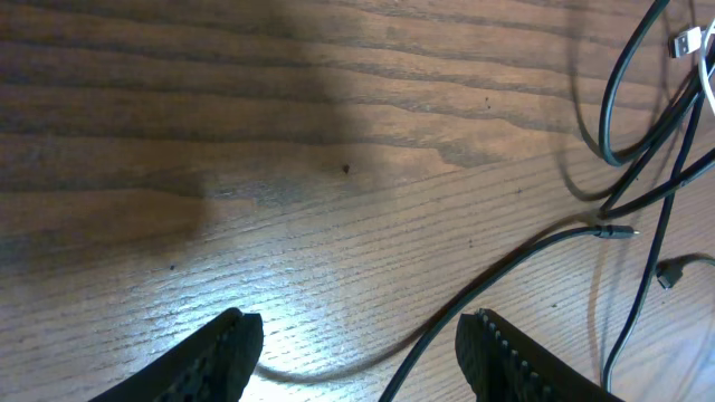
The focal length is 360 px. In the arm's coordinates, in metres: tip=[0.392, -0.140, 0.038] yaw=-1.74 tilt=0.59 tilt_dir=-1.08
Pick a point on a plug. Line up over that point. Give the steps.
Plug: at (686, 42)
Going straight down, the gripper lands at: (299, 278)
Gap right in the picture ~ 0.260 m
Gap up in the picture ~ 0.123 m
Picture right, in the arm's axes = (cos(yaw), sin(yaw)) = (cos(-1.74), sin(-1.74)) = (-0.168, -0.986)
Picture up, in the arm's axes = (-sin(yaw), cos(yaw)) = (0.986, -0.168)
Move = gap right * picture right + gap up * picture up = 0.260 * (-0.168, -0.986) + 0.123 * (0.986, -0.168) = (0.078, -0.277) m
New position = tip + move = (0.392, -0.140) + (0.078, -0.277) = (0.470, -0.417) m
Length of the move = sqrt(0.078**2 + (-0.277)**2) = 0.288 m
Lined up already (within 0.02 m)? 0.288 >= 0.02, so no
